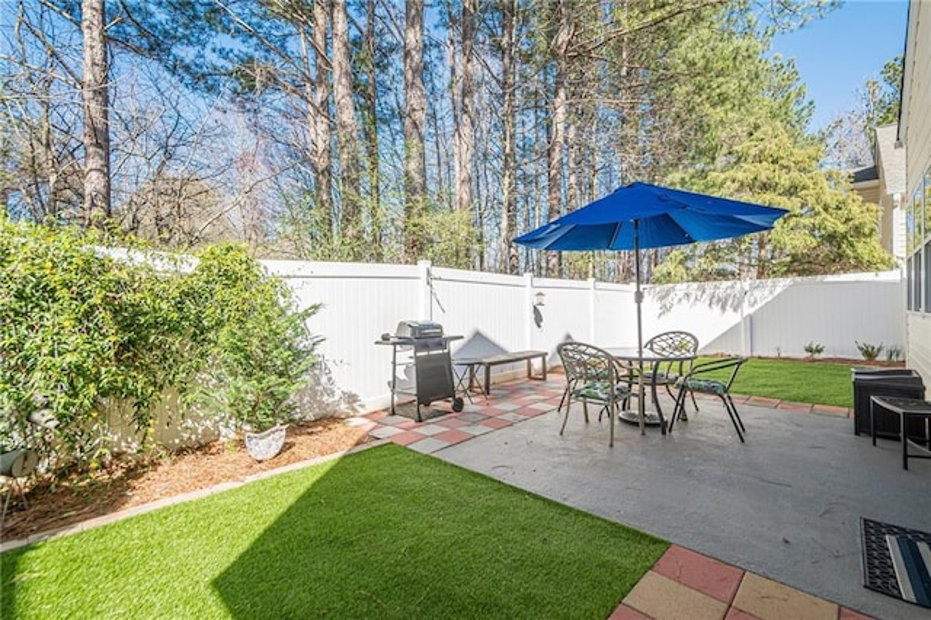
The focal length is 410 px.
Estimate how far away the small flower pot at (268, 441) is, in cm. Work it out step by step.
Edge pixels: (244, 440), (285, 440)
Physical size: about 33.5 cm
Size in pixels = 285 - 244 = 41 px
Depth = focal length * physical size / size in pixels = 410 * 33.5 / 41 = 335.0 cm
